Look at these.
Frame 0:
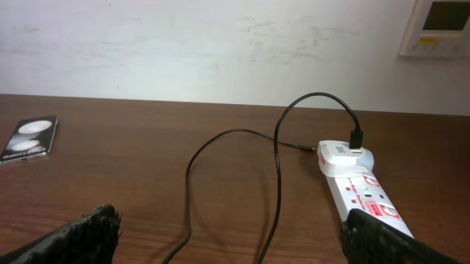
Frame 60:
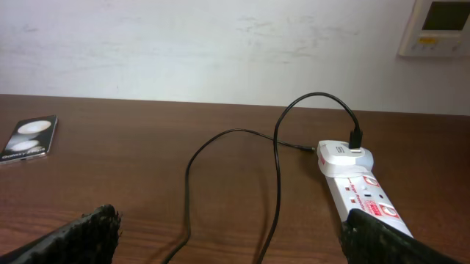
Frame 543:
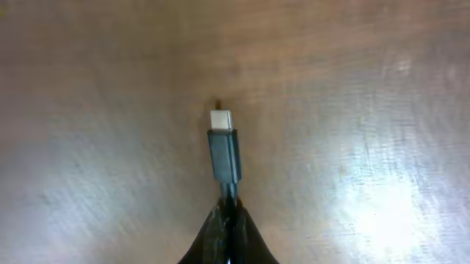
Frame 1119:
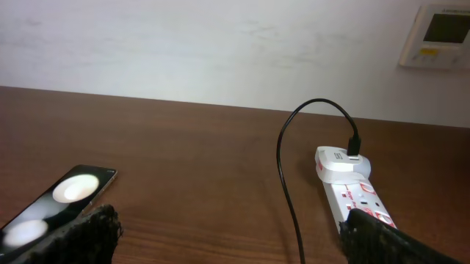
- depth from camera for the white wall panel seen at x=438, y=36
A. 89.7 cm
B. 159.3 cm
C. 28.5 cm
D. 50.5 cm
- D.
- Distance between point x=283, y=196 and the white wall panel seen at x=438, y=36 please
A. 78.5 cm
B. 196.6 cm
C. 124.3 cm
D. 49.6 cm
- D.
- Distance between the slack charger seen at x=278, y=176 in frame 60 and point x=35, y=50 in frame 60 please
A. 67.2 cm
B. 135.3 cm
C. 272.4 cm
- A.
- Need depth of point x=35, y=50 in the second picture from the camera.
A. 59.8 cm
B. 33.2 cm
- A.
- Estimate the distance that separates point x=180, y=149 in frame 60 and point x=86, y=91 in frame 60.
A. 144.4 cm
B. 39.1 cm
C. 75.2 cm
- B.
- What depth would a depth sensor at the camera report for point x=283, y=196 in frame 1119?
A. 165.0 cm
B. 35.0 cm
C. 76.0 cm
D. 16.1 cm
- B.
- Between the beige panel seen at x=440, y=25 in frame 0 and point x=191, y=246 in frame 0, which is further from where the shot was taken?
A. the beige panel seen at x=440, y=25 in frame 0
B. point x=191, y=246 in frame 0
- A.
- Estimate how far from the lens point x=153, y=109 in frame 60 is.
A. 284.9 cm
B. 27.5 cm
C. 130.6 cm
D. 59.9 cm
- D.
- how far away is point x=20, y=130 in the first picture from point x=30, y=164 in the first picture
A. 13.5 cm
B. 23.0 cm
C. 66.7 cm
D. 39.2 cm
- A.
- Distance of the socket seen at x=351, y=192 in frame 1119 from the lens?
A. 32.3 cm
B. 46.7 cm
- A.
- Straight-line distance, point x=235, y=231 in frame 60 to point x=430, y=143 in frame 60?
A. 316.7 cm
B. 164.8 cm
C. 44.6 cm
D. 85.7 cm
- C.
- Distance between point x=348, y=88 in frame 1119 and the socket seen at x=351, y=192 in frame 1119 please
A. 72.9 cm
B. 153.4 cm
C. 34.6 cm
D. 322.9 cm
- C.
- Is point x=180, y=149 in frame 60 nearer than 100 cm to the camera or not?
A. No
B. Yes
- B.
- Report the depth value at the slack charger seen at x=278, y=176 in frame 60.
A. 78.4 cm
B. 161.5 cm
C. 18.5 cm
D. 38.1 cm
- D.
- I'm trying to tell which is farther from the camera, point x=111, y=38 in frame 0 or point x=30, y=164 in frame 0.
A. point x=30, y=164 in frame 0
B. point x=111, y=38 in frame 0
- B.
